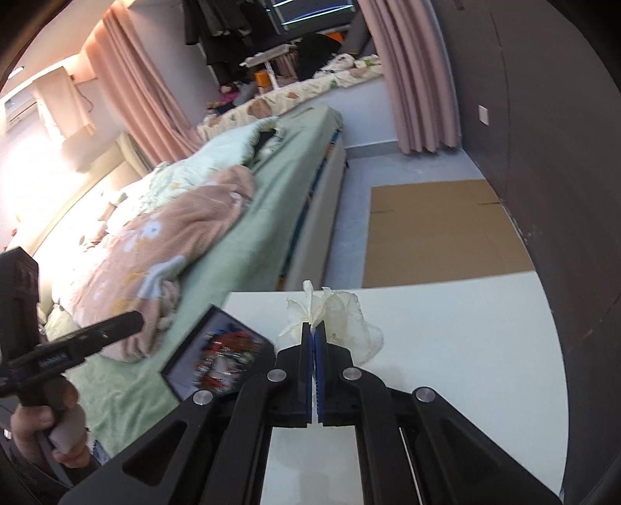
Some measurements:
**Question:** Depth comparison between point (493, 222) and point (415, 200): which is farther?
**Answer:** Point (415, 200).

**Question:** Depth reading at point (280, 302)? No need to be exact. Spell it out.
**Answer:** Thirty-two centimetres.

**Question:** What distance separates point (286, 70) from the camera? No need to be exact. Spell it out.
**Answer:** One hundred sixty-nine centimetres.

**Question:** point (395, 190) further than 300 centimetres from cam
**Answer:** No.

**Question:** Which of the two, point (406, 400) or point (410, 180), is further from the camera?
**Answer:** Point (410, 180).

**Question:** What's the spatial distance between point (493, 222) and point (280, 302)? No need to be exact. Spell it out.
**Answer:** Ninety-nine centimetres.

